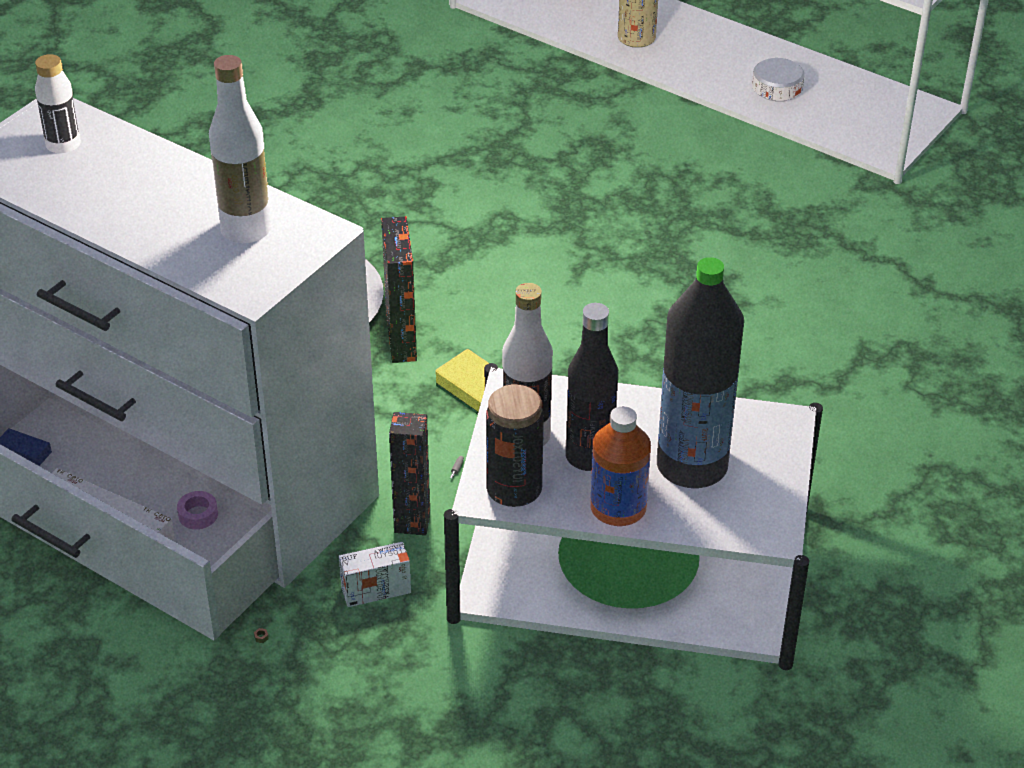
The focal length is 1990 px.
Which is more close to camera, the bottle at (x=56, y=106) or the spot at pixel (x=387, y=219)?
The bottle at (x=56, y=106)
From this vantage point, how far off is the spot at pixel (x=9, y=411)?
8.9 ft
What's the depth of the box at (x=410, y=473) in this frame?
8.3 ft
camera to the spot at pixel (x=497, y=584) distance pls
8.3 ft
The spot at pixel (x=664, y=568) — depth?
8.3 ft
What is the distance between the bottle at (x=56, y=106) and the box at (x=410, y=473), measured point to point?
2.1 ft
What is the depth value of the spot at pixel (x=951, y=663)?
8.0 ft
